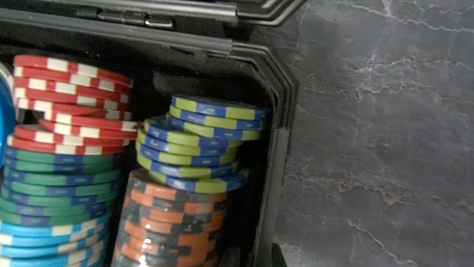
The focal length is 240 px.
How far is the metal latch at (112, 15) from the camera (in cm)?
9.5
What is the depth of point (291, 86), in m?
0.081
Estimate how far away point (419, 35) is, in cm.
12.7
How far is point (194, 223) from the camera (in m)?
0.079
